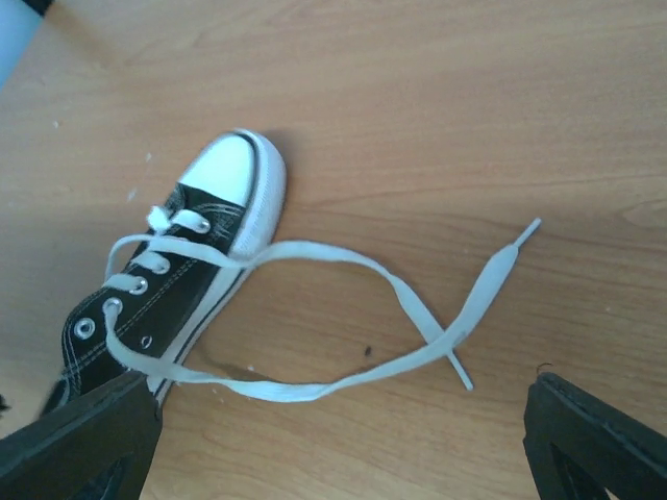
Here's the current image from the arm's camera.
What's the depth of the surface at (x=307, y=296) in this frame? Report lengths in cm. The depth is 24.5 centimetres.
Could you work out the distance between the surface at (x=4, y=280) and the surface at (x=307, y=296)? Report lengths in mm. ~345 millimetres
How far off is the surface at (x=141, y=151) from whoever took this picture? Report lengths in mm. About 382 millimetres.
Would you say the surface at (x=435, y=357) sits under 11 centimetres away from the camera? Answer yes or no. no
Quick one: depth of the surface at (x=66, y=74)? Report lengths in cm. I'd estimate 52.9 centimetres.
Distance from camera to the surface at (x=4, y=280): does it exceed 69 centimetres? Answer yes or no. no
